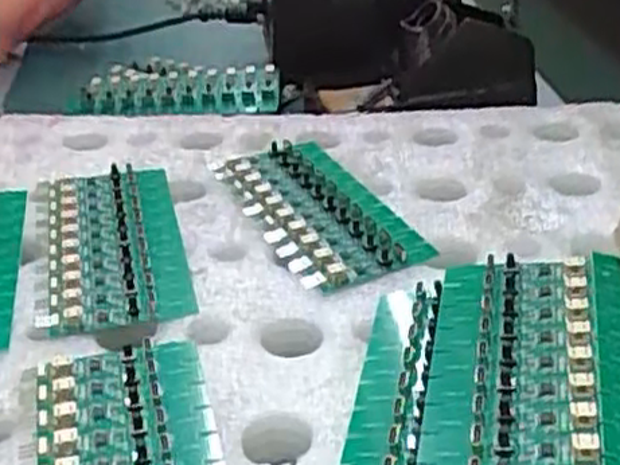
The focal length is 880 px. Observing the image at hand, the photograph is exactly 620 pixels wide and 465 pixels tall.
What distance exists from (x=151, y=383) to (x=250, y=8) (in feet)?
1.426

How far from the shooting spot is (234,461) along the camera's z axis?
313 millimetres

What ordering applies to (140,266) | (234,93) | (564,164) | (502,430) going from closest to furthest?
(502,430) < (140,266) < (564,164) < (234,93)

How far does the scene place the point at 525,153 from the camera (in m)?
0.491

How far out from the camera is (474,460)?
271mm

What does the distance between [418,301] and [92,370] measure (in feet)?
0.434

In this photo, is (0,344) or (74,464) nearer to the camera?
(74,464)

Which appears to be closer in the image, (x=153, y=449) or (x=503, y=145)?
(x=153, y=449)

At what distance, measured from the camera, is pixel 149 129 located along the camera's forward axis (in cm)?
55.1

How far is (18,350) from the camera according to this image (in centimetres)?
36.7

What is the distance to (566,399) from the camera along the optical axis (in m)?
0.289

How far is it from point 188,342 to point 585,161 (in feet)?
0.806

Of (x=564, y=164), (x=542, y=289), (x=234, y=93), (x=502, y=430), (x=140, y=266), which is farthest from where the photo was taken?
(x=234, y=93)

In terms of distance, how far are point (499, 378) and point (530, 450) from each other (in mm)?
33

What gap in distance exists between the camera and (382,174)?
489 millimetres

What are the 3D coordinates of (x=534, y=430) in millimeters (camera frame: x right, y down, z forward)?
(72, 64, 282)

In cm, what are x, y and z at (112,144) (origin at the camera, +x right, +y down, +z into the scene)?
(-11.9, -5.3, 53.6)

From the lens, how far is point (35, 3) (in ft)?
2.916

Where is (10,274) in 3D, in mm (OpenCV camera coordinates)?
(-139, 20, 414)

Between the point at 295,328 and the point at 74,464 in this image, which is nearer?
the point at 74,464

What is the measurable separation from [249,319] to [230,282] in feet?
0.090

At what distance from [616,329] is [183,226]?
221 millimetres

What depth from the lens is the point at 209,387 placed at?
1.130 feet
